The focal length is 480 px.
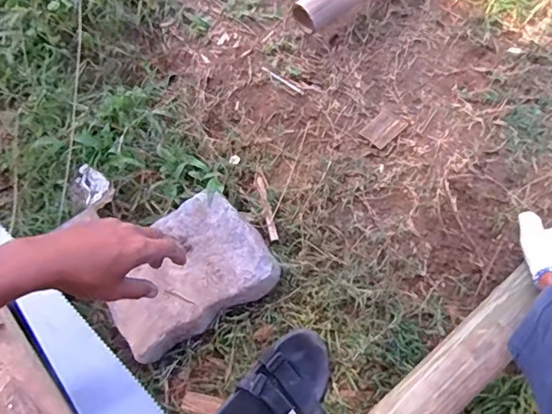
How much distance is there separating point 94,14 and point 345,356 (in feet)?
2.717

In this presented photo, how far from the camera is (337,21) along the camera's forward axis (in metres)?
0.897

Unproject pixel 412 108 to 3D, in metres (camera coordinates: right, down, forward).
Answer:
(0.234, -0.169, 0.819)

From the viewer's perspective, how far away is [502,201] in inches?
28.81

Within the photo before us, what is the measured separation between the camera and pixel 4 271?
40.7 centimetres

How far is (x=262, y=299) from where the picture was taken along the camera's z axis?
0.776 meters

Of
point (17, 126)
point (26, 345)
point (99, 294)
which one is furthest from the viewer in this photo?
point (17, 126)

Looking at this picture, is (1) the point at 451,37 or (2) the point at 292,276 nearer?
(2) the point at 292,276

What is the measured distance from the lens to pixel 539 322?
500 mm

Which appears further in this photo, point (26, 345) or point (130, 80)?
point (130, 80)

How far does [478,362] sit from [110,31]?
907 millimetres

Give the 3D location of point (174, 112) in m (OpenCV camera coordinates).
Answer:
(-0.193, -0.180, 0.910)

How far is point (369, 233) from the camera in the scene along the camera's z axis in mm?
759

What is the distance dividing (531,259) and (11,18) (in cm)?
108.1

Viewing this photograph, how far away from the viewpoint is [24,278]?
0.417 metres

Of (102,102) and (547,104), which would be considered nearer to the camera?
(547,104)

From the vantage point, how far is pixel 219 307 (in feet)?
2.455

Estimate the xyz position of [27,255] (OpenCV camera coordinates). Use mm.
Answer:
(-218, 43, 421)

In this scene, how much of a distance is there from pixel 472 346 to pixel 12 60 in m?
1.033

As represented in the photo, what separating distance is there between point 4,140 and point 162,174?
14.40 inches

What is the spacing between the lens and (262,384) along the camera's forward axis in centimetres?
70.6

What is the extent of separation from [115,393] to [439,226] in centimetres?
69.7

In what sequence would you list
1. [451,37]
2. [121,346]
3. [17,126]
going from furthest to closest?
[17,126], [451,37], [121,346]
